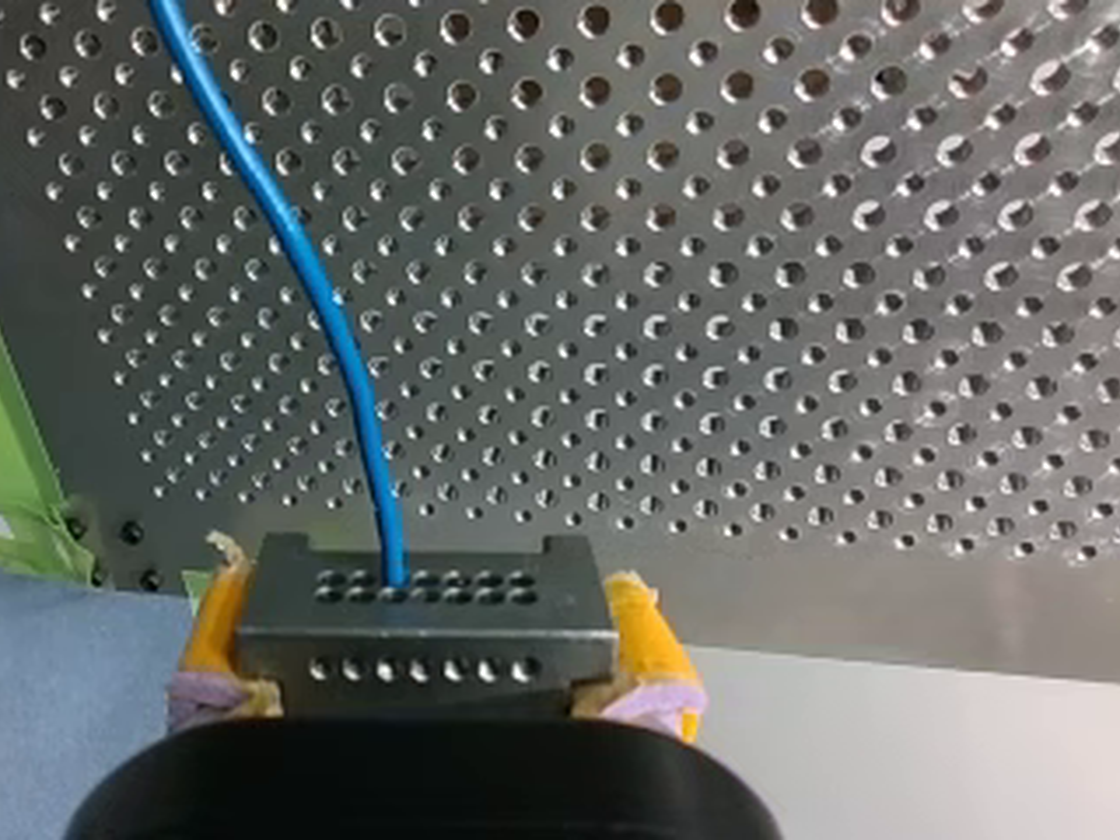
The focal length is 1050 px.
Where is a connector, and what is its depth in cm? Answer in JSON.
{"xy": [421, 607], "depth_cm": 11.6}
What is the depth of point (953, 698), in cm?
43.8
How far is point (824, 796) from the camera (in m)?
0.500
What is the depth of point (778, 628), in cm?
43.2
